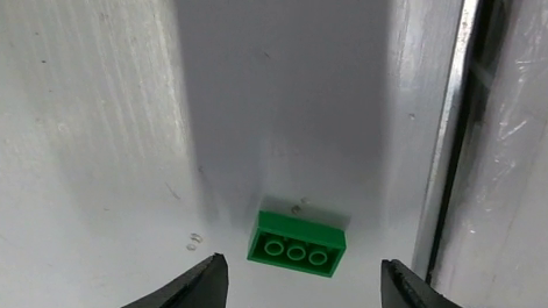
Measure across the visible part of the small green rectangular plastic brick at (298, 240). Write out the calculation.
Real size ≈ 1.9 cm
Edges: (293, 269), (303, 220)
Size in the image = sqrt((303 - 293)^2 + (269 - 220)^2) = 50 px
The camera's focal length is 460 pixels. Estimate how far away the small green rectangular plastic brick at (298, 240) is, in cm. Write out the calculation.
Distance = focal length * real size / size in the image = 460 * 1.9 / 50 = 17.5 cm
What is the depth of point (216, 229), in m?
0.165
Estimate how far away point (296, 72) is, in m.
0.131
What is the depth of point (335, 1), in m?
0.120
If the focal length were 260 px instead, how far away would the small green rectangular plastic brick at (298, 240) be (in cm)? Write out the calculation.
Distance = focal length * real size / size in the image = 260 * 1.9 / 50 = 9.9 cm
